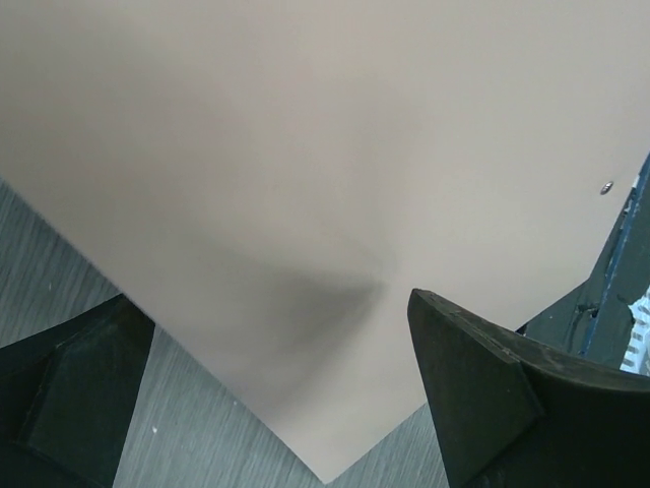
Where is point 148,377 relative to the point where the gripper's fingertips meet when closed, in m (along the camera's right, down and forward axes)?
(-0.079, 0.053, 0.080)

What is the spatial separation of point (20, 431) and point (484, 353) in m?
0.09

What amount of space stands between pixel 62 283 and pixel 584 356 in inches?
14.28

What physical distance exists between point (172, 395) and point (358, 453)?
12.3 cm

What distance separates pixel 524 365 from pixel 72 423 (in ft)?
0.30

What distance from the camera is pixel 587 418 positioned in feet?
0.21

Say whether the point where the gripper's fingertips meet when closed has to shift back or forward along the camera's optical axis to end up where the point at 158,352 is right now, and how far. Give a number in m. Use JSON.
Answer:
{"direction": "forward", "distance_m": 0.081}

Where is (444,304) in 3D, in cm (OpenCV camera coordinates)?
(3.4, 1.7, 12.9)

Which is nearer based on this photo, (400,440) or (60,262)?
(60,262)

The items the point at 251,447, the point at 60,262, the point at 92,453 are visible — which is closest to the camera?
the point at 92,453

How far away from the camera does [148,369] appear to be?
0.748 feet

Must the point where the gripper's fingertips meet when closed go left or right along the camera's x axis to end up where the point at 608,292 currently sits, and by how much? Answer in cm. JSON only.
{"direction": "right", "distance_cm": 23.3}

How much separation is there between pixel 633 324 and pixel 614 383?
0.35m

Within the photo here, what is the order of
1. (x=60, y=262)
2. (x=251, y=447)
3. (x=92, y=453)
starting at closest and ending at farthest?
(x=92, y=453)
(x=60, y=262)
(x=251, y=447)

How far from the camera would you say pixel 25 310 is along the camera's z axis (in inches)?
8.00

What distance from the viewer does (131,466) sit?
229 mm

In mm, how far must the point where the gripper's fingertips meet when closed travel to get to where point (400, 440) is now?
196

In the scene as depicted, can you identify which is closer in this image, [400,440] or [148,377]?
[148,377]

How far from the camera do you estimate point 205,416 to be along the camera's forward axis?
242mm

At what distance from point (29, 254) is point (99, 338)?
13.6 centimetres

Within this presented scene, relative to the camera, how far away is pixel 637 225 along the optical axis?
0.36m

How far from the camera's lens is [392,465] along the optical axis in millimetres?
294

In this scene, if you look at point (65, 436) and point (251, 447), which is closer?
point (65, 436)

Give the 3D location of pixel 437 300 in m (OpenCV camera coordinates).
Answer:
(0.033, 0.017, 0.134)

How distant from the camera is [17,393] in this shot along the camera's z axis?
69 mm

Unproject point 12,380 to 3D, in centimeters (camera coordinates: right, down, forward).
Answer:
(-5.3, 2.3, 6.9)

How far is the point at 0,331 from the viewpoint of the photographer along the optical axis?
0.20 meters
